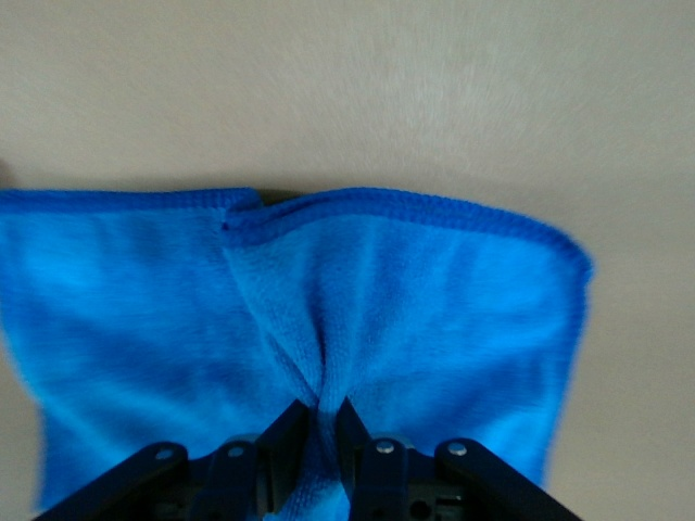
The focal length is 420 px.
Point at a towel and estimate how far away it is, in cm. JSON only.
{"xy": [326, 316], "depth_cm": 14.9}
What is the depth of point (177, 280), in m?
0.164
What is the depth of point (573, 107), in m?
0.155
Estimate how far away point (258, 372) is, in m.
0.170
